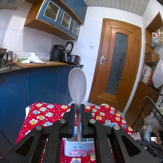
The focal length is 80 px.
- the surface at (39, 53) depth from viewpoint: 107 centimeters
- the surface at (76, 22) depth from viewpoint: 125 centimeters
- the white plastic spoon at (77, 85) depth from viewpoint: 12 centimeters
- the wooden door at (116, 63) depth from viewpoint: 137 centimeters
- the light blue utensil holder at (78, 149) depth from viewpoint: 16 centimeters
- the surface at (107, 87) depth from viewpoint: 151 centimeters
